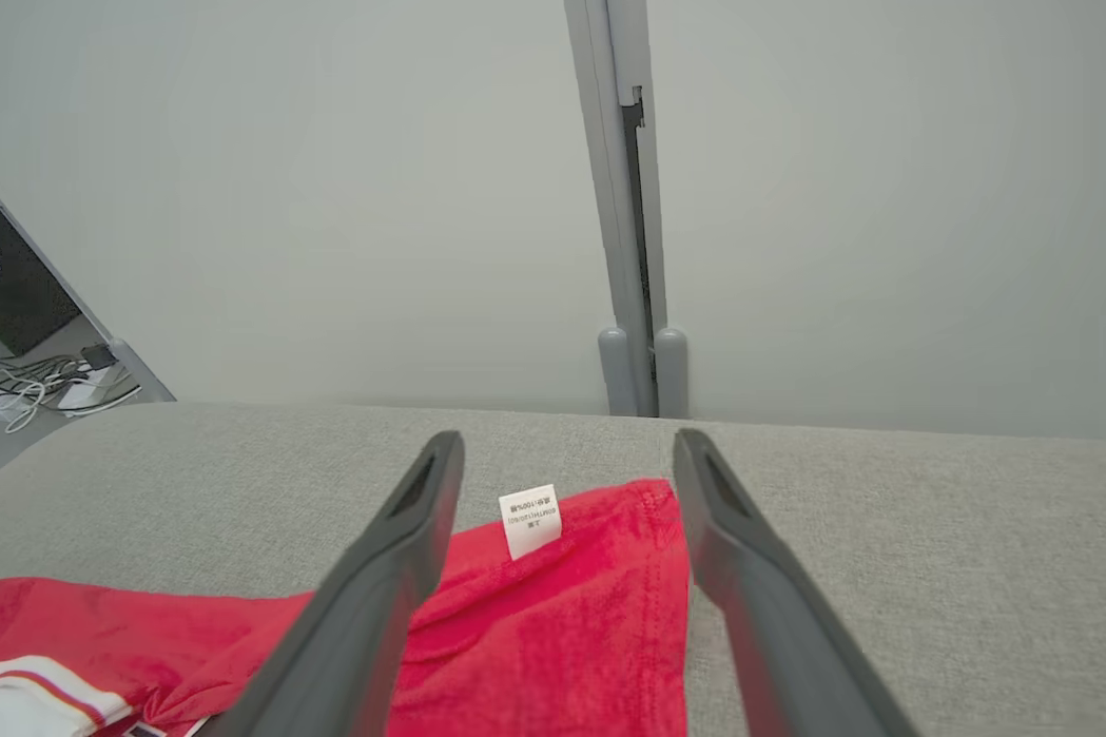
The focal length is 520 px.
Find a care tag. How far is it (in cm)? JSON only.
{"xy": [531, 520], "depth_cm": 23.6}
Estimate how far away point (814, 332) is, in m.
0.583
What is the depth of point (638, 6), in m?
0.440
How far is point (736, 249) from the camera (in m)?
0.547
